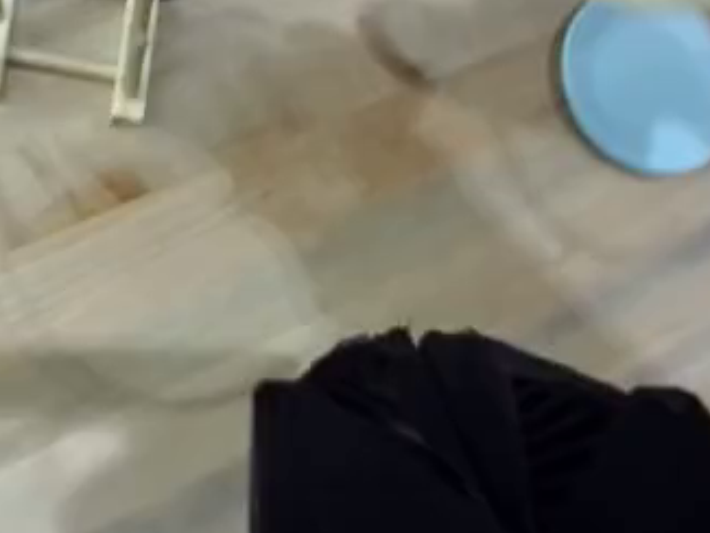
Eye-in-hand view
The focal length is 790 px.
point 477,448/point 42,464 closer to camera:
point 477,448
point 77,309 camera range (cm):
36.3
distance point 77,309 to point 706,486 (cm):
28.7
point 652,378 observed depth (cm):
46.6
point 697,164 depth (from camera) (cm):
49.2
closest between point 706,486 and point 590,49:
point 706,486
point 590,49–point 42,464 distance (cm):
37.4
